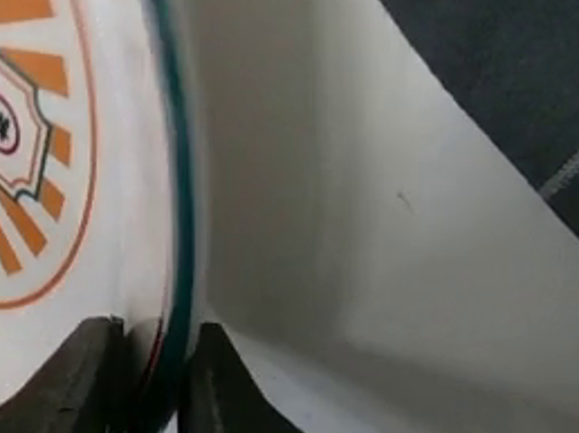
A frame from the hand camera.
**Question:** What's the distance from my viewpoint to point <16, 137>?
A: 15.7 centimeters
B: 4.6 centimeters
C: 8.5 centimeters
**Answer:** A

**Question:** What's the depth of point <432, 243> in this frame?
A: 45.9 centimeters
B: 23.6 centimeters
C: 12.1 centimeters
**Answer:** C

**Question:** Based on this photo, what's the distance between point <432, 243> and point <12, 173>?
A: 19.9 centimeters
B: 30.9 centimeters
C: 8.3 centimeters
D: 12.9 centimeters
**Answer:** C

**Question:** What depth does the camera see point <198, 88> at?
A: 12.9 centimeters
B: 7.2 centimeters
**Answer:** A

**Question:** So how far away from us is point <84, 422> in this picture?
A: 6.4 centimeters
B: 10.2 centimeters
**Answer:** B

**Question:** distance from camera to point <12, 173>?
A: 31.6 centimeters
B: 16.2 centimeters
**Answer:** B

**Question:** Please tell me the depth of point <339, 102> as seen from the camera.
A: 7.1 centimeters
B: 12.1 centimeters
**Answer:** B

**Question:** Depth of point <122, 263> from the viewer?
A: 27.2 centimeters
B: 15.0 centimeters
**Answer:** B

